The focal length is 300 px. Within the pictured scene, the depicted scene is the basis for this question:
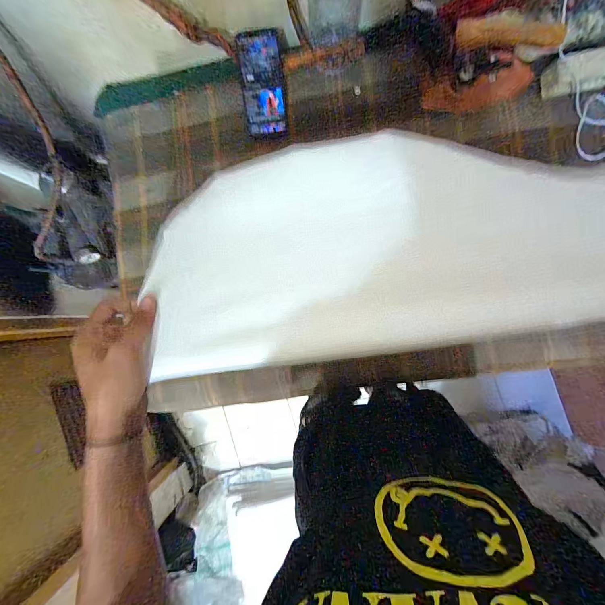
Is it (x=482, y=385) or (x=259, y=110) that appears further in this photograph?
(x=482, y=385)

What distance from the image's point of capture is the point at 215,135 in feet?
2.000

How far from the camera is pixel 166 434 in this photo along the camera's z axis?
131.1cm

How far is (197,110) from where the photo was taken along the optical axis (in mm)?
604

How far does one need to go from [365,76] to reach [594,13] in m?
0.386

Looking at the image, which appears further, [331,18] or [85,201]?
[85,201]

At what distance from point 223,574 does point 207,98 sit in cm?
181.6

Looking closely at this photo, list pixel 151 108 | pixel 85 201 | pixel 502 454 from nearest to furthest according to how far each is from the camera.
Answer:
1. pixel 151 108
2. pixel 85 201
3. pixel 502 454

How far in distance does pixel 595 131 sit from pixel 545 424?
41.50 inches

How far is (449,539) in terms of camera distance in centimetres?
23.6

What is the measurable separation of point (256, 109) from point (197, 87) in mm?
127

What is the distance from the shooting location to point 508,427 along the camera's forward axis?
1240mm

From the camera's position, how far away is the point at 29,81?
2.122 feet

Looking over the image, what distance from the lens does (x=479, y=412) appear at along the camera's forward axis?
4.347 feet

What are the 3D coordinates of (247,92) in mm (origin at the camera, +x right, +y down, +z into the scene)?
(-107, -406, 577)

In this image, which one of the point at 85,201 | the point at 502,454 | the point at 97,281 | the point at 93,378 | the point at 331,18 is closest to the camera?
the point at 93,378

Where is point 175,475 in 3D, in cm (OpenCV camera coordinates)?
(-55.5, 76.0, 130.9)

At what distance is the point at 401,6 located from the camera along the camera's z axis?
54.7 cm

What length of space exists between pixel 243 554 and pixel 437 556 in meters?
1.438

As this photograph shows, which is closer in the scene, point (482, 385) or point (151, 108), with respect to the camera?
point (151, 108)

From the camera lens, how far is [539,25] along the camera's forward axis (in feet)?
1.700

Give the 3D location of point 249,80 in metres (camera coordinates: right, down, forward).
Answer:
(-0.101, -0.422, 0.568)

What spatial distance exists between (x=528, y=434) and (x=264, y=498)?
1.130m
